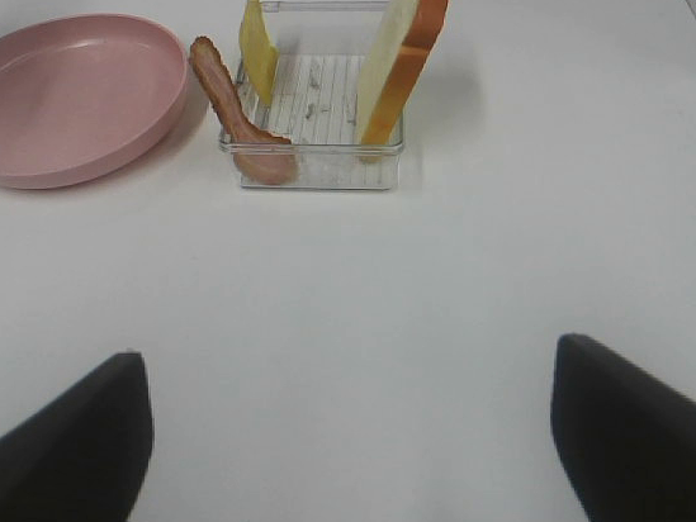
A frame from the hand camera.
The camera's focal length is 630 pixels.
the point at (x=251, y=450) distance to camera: 14.2 inches
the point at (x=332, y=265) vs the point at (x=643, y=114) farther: the point at (x=643, y=114)
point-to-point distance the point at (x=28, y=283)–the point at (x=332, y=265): 8.2 inches
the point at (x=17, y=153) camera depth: 19.8 inches
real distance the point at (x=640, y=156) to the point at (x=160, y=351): 14.9 inches
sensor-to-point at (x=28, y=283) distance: 17.1 inches
